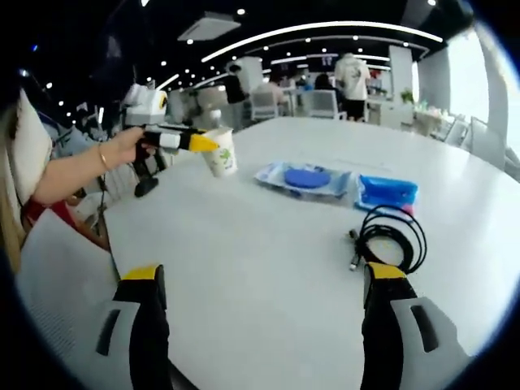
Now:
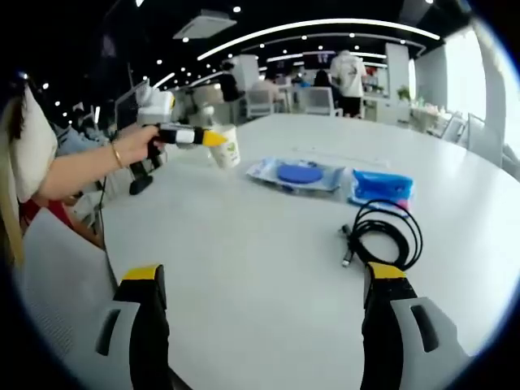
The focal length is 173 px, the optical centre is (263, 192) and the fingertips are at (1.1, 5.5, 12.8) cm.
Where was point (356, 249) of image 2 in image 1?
[363, 254]
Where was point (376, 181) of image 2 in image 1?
[382, 186]
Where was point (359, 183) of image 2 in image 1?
[366, 188]
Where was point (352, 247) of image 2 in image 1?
[359, 251]
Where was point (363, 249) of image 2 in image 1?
[370, 253]
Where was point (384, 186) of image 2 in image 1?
[390, 191]
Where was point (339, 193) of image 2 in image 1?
[346, 198]
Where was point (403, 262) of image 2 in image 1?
[408, 265]
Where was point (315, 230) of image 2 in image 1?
[321, 235]
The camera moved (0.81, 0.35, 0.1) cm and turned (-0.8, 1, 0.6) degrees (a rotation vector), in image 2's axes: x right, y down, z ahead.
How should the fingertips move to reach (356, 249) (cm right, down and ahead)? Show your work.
Same point in image 1: (363, 254)
Lens distortion: too large to triangulate
Depth ≈ 19.0 cm
Right of the camera ≈ 12.0 cm
Down from the camera ≈ 7.4 cm
From the fingertips = (right, down, depth) - fingertips = (12.0, 7.4, 19.0) - (1.1, 5.5, 12.8) = (10.9, 1.9, 6.2) cm
Between the fingers? no
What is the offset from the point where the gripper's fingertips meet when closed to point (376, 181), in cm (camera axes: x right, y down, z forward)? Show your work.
Same point in image 1: (382, 186)
Lens distortion: too large to triangulate
Depth ≈ 27.3 cm
Right of the camera ≈ 21.2 cm
Down from the camera ≈ -2.0 cm
From the fingertips = (right, down, depth) - fingertips = (21.2, -2.0, 27.3) - (1.1, 5.5, 12.8) = (20.1, -7.5, 14.5) cm
Between the fingers? no
